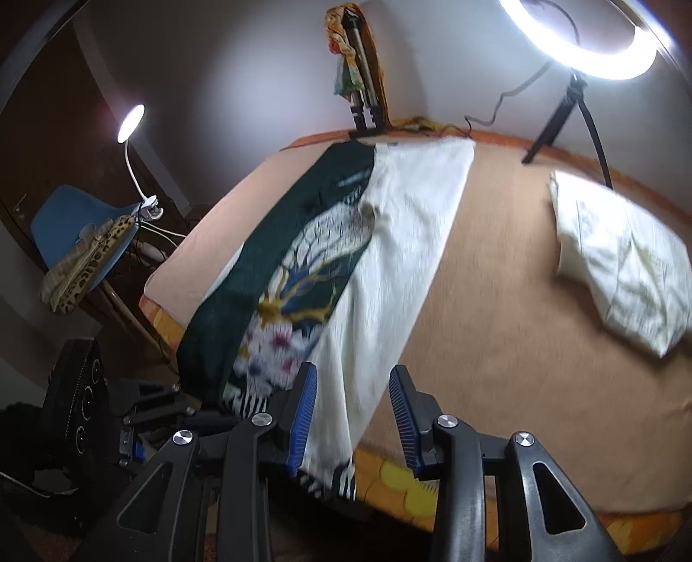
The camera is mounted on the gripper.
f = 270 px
Work out how far the surface at x=223, y=147 is from the surface at x=199, y=320. Answer in inches. Roughly is fine. Use a full sentence.
The distance of the surface at x=223, y=147 from the surface at x=199, y=320 is about 37in.
how much deeper in the frame is the surface at x=223, y=147 than the surface at x=209, y=443
Answer in inches. Roughly is fine. Use a full sentence.
The surface at x=223, y=147 sits deeper in the scene than the surface at x=209, y=443, by 32in.
depth of the surface at x=226, y=171
Answer in inches. Roughly is fine. Use a full sentence.
The surface at x=226, y=171 is at a depth of 40in.
Which is the far one, the surface at x=493, y=100 or the surface at x=199, y=320? Use a full sentence.
Between the surface at x=493, y=100 and the surface at x=199, y=320, the object deeper in the scene is the surface at x=493, y=100.
